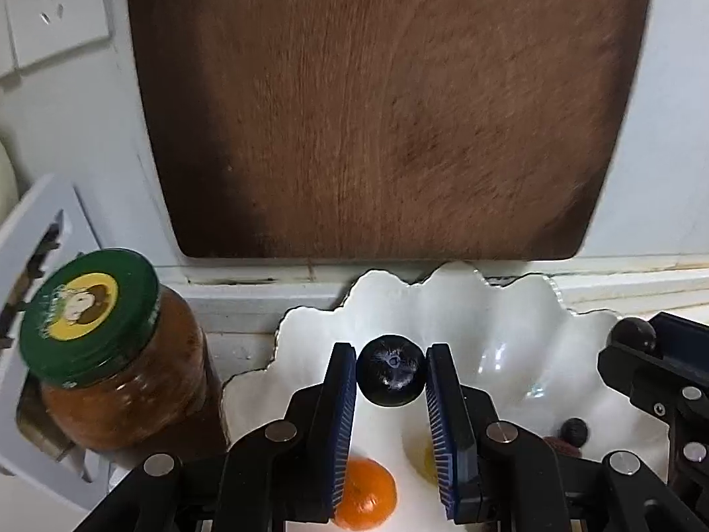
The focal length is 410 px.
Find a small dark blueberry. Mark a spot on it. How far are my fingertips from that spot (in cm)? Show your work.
Where the fingertips would meet: pixel (389, 356), depth ≈ 13.1 cm
Small dark blueberry: pixel (390, 380), depth ≈ 11.3 cm
Forward = object depth - fingertip depth = 11.3 - 13.1 = -1.8 cm
Right of the fingertips ≈ 0.0 cm
Down from the fingertips ≈ 0.3 cm
Distance = √(forward² + right² + down²) = √((-1.8)² + 0.0² + 0.3²) = 1.8 cm
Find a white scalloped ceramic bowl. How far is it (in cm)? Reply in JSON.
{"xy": [528, 325], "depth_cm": 28.5}
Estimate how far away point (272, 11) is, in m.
0.16
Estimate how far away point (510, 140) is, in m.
0.21
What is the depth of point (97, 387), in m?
0.14
